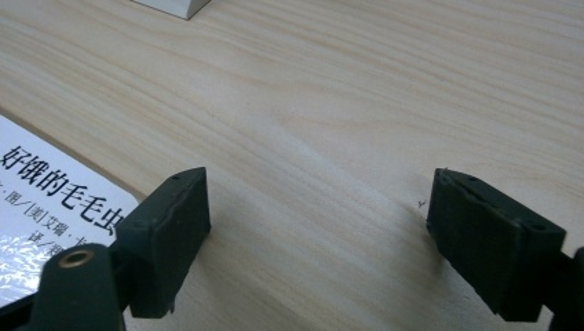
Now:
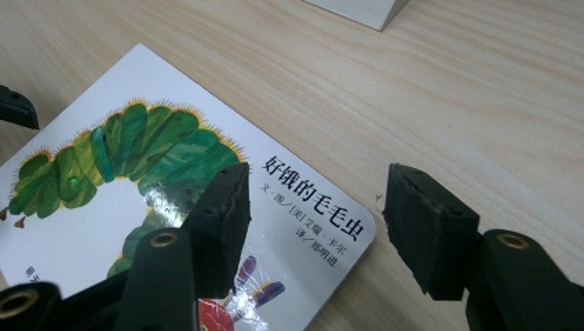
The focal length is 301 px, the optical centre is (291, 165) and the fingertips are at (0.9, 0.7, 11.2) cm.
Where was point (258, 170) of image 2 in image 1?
out of view
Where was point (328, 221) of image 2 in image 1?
[78, 216]
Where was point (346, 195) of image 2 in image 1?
[108, 181]
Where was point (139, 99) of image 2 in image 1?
out of view
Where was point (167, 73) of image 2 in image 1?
out of view
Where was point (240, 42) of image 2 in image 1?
[22, 32]
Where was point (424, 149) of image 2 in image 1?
[221, 128]
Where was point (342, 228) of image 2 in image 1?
[96, 222]
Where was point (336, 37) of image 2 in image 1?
[140, 26]
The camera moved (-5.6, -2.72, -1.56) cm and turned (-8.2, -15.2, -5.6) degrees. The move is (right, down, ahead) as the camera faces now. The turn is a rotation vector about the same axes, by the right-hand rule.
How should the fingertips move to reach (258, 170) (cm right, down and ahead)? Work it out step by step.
Same point in image 1: out of view, so can't triangulate
Depth by eye ≈ 14.0 cm
Right of the camera = (x - centre x) · depth / focal length = (258 - 291) · 14.0 / 301 = -1.5 cm
Down from the camera = (y - centre y) · depth / focal length = (170 - 165) · 14.0 / 301 = 0.2 cm
From the fingertips = (right, down, depth) - fingertips = (-1.5, 0.2, 14.0) - (0.9, 0.7, 11.2) = (-2.4, -0.5, 2.8) cm
Would closing now pinch that exact spot? no
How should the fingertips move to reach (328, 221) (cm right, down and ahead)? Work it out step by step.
Same point in image 1: (78, 216)
Lens distortion: small
With the camera's turn undone = (78, 216) rotated by (8.2, 15.2, 5.6) degrees = (181, 154)
Disparity in x = 181 - 328 = -147 px
Pixels from centre = 181 - 291 = -110 px
Depth = (focal length · move right - pixels from centre · move ahead) / disparity = (301 · (-5.6) - (-110) · (-1.56)) / (-147) = (-1685.6 - 171.6) / (-147) = -1857.2 / (-147) = 12.6 cm
Right of the camera = (x - centre x) · depth / focal length = (328 - 291) · 12.6 / 301 = 1.5 cm
Down from the camera = (y - centre y) · depth / focal length = (221 - 165) · 12.6 / 301 = 2.3 cm
From the fingertips = (right, down, depth) - fingertips = (1.5, 2.3, 12.6) - (0.9, 0.7, 11.2) = (0.6, 1.6, 1.4) cm
Would closing now pinch that exact spot? no
